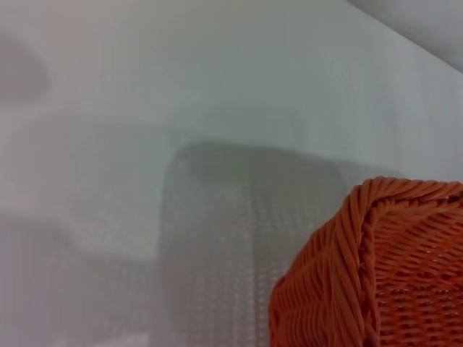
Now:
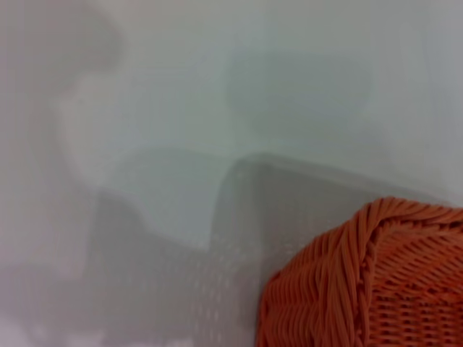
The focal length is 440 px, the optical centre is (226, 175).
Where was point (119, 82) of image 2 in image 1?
[130, 98]
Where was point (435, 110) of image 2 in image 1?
[386, 141]
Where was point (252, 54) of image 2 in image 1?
[239, 83]
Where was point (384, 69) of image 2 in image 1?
[345, 104]
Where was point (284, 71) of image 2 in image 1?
[265, 100]
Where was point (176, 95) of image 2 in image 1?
[177, 112]
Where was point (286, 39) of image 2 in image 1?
[266, 73]
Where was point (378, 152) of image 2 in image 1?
[341, 173]
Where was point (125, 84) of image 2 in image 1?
[135, 100]
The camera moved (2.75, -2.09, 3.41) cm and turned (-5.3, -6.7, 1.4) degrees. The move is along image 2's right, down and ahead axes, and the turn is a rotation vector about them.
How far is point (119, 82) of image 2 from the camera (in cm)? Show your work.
Same point in image 1: (130, 98)
Lens distortion: small
Without the rotation = (130, 98) rotated by (5.3, 6.7, -1.4) degrees = (179, 59)
Parallax in x = 179 - 119 = 60 px
Pixels from centre = 179 - 226 = -47 px
Depth = (focal length * move right - pixels from centre * move ahead) / parallax = (440 * 2.75 - (-47) * 3.41) / 60 = (1210 - (-160.27)) / 60 = 1370.27 / 60 = 22.8 cm
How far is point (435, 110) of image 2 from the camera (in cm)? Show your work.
Same point in image 1: (386, 141)
Lens distortion: small
Without the rotation = (386, 141) rotated by (5.3, 6.7, -1.4) degrees = (448, 92)
Parallax in y = 92 - 110 = -18 px
Pixels from centre = 92 - 175 = -83 px
Depth = (focal length * move down - pixels from centre * move ahead) / parallax = (440 * (-2.09) - (-83) * 3.41) / (-18) = (-919.6 - (-283.03)) / (-18) = -636.57 / (-18) = 35.4 cm
